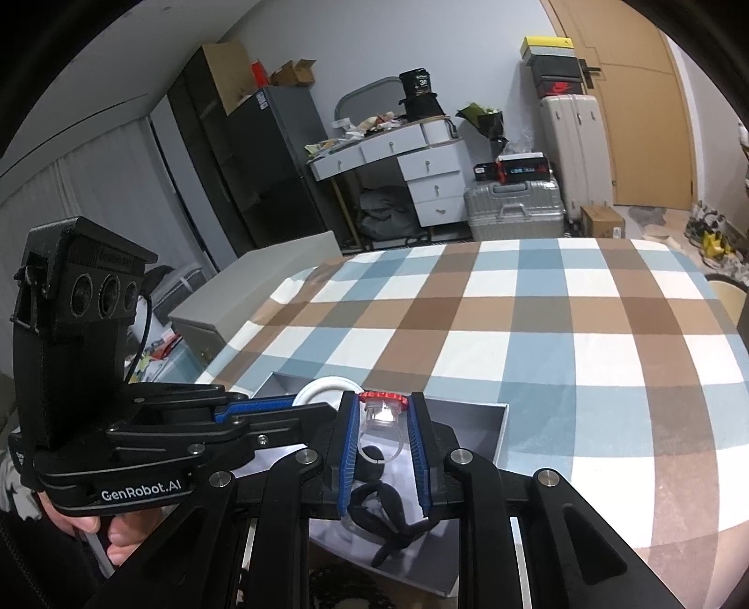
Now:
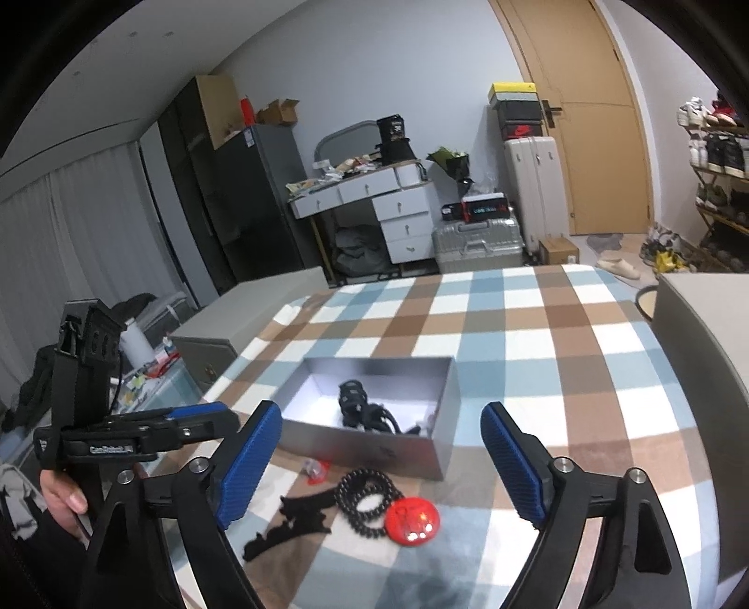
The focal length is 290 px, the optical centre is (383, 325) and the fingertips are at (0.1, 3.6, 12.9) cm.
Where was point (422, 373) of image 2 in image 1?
[461, 423]
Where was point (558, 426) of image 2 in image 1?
[644, 510]
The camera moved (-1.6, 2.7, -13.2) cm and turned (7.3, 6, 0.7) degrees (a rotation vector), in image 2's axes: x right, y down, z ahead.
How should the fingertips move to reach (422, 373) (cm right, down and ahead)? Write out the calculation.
In image 1: (461, 423)
Lens distortion: small
Without the rotation = (461, 423) rotated by (-7.3, -6, -0.7) degrees = (434, 463)
Disparity in y = 463 - 373 = 90 px
Pixels from centre = 463 - 325 = 138 px
Depth = (focal length * move down - pixels from centre * move ahead) / disparity = (290 * 2.7 - 138 * (-13.2)) / 90 = (783 - (-1821.6)) / 90 = 2604.6 / 90 = 28.9 cm
Right of the camera = (x - centre x) * depth / focal length = (422 - 383) * 28.9 / 290 = 3.9 cm
Down from the camera = (y - centre y) * depth / focal length = (373 - 325) * 28.9 / 290 = 4.8 cm
From the fingertips = (right, down, depth) - fingertips = (3.9, 4.8, 28.9) - (0.1, 3.6, 12.9) = (3.8, 1.2, 16.0) cm
Between the fingers? no
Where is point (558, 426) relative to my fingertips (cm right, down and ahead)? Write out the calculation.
In image 1: (644, 510)
Lens distortion: too large to triangulate
Estimated depth ~ 22.1 cm
Right of the camera ~ 16.3 cm
Down from the camera ~ 9.3 cm
From the fingertips = (right, down, depth) - fingertips = (16.3, 9.3, 22.1) - (0.1, 3.6, 12.9) = (16.2, 5.7, 9.2) cm
Between the fingers? no
